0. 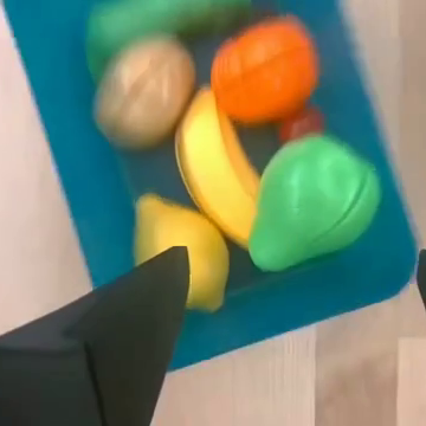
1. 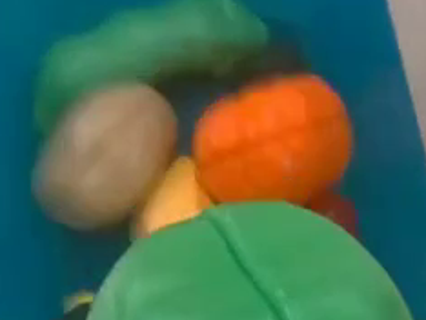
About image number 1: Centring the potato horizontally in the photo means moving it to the right.
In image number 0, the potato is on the left.
